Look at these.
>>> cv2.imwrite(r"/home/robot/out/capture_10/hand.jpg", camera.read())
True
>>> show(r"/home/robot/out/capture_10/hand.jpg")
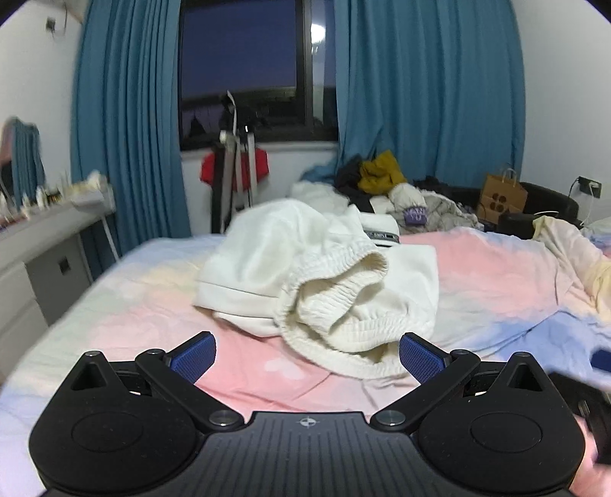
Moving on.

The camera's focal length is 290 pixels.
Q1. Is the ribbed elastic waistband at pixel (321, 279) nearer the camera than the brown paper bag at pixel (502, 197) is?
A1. yes

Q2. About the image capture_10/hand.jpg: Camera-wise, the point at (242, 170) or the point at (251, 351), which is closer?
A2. The nearer one is the point at (251, 351).

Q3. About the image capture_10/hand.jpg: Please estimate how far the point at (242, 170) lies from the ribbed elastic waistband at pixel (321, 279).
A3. Best guess: 1.23 metres.

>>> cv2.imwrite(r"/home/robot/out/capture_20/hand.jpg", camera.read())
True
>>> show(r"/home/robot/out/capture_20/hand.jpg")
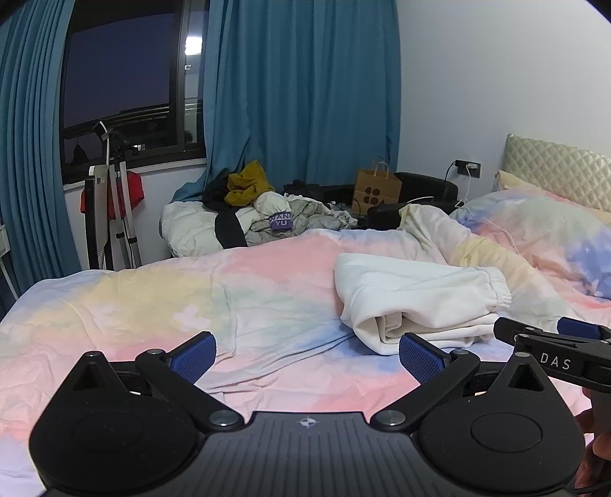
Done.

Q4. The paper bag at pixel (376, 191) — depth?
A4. 1.79 metres or so.

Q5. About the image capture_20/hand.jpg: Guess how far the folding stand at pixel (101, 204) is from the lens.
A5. Its depth is about 0.91 metres.

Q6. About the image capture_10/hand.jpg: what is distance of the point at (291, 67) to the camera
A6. Somewhere near 1.52 metres.

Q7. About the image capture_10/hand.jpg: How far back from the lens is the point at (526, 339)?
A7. 0.38 metres.

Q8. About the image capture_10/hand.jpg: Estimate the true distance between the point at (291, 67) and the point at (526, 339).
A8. Looks like 1.88 metres.

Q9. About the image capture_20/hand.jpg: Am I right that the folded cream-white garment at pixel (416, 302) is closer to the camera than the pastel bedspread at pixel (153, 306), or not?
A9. yes

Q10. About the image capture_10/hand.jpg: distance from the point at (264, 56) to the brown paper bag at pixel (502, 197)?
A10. Somewhere around 1.77 metres.

